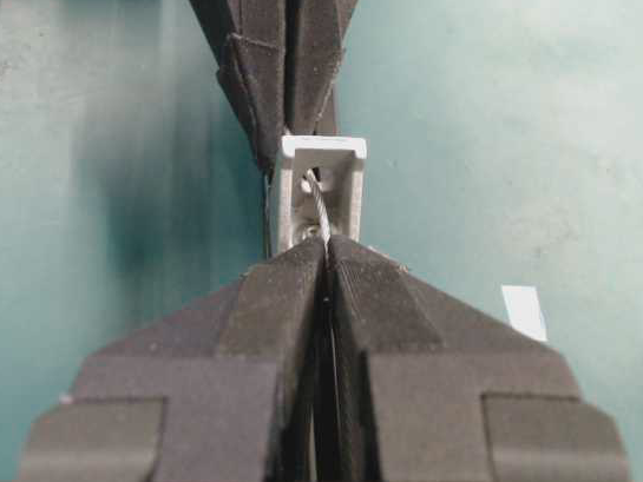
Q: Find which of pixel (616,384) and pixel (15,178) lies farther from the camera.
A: pixel (15,178)
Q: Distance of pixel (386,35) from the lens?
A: 273 mm
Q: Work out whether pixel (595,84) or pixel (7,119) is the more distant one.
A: pixel (595,84)
